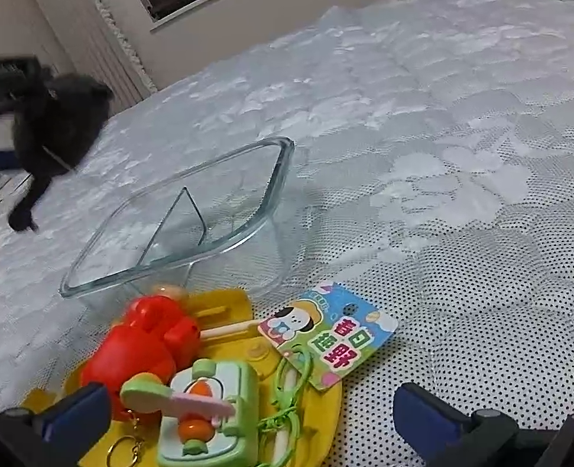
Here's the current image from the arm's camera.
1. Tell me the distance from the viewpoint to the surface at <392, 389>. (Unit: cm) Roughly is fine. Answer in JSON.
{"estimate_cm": 19}
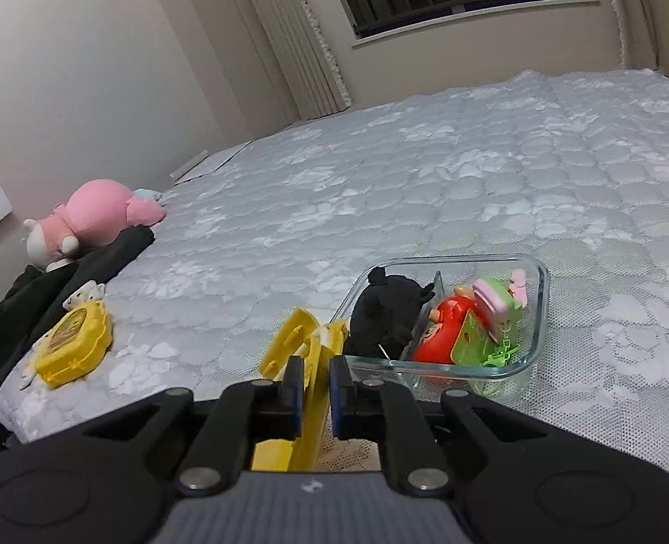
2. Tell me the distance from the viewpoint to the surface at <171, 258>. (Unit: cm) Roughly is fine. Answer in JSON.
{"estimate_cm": 81}
